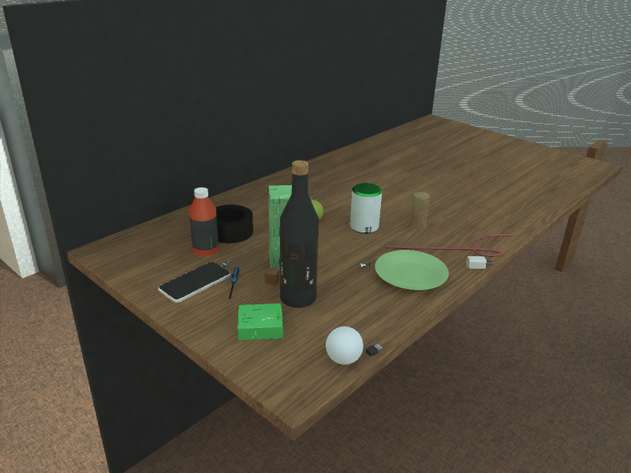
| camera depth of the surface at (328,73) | 178 cm |
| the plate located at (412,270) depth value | 130 cm |
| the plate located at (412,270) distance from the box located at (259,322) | 40 cm |
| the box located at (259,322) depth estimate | 108 cm |
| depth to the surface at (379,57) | 194 cm |
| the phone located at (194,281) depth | 122 cm |
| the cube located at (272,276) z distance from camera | 123 cm |
